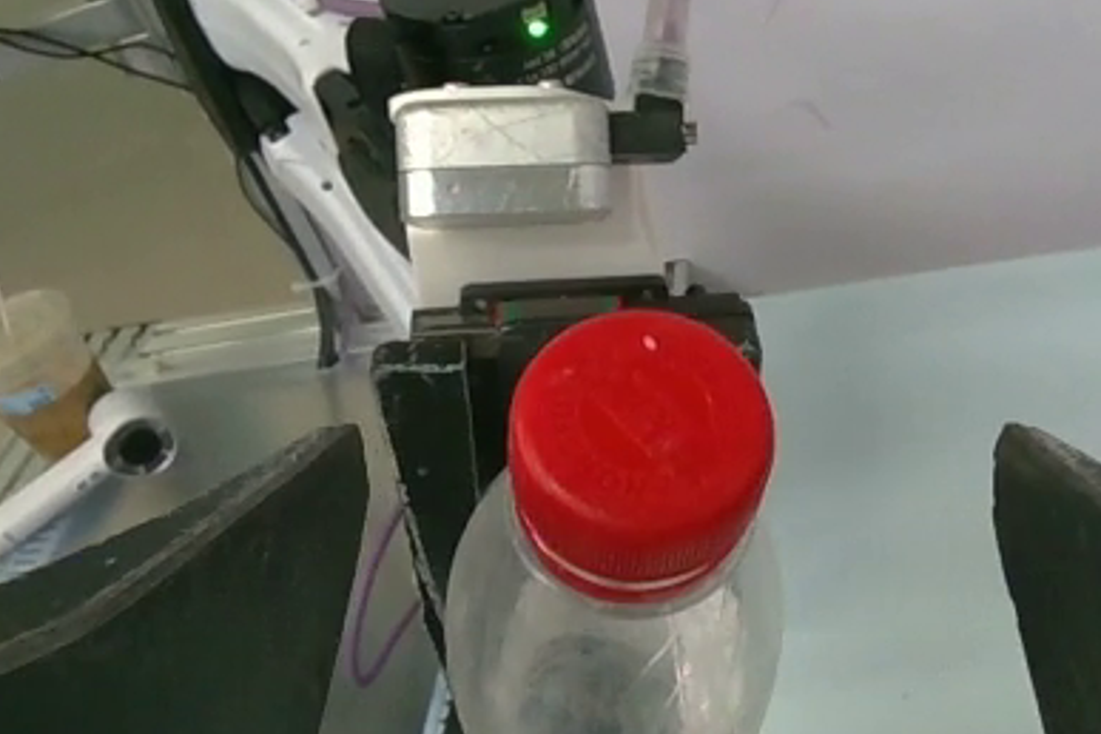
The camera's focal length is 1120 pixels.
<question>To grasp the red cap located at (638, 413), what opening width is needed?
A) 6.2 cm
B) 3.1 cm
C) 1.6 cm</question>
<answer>B) 3.1 cm</answer>
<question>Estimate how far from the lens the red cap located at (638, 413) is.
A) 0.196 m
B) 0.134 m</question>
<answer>B) 0.134 m</answer>
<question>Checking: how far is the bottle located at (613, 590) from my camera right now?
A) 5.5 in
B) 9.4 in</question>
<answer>A) 5.5 in</answer>
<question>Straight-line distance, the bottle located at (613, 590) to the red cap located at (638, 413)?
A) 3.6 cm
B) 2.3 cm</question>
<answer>B) 2.3 cm</answer>
